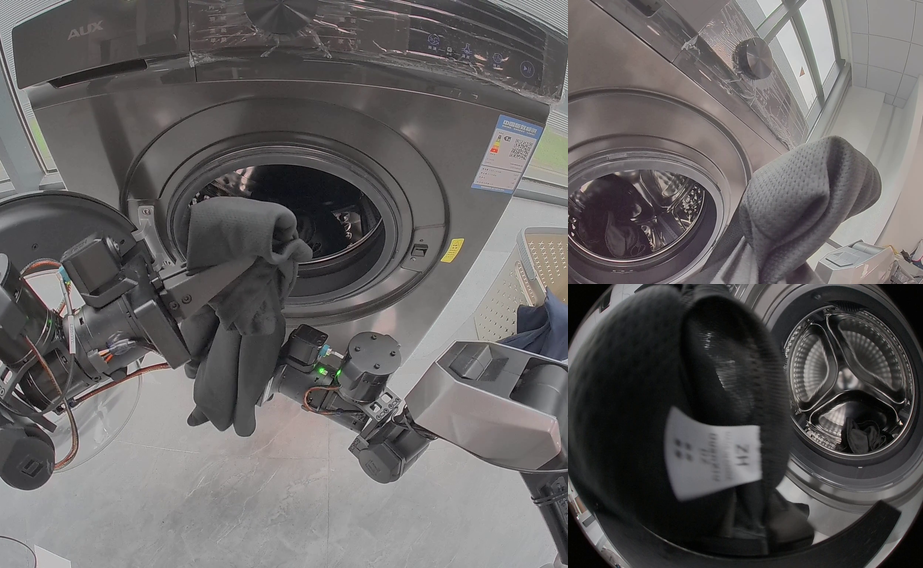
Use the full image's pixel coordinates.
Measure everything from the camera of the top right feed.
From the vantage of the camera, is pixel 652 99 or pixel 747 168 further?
pixel 747 168

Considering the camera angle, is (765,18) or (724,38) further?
(765,18)

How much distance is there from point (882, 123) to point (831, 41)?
168.8cm

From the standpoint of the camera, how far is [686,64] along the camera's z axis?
0.489ft

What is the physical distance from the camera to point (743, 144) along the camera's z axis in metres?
0.253

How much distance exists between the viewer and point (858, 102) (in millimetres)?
2314

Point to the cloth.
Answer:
[809, 188]

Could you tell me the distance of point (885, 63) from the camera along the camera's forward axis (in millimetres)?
1579

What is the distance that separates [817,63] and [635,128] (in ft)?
7.338

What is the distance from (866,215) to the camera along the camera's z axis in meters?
1.711

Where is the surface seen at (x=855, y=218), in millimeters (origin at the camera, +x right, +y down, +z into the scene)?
(1696, 1194, 1806)

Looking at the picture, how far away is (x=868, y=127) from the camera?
82.62 inches

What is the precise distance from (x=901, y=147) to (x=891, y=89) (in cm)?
106.7

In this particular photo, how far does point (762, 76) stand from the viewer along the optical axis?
0.660ft

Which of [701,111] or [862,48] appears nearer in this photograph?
[701,111]

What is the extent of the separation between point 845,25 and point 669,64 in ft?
8.429

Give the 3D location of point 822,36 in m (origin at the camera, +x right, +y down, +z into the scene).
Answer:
(0.965, -1.412, 1.604)

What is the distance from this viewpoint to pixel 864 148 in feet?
6.695
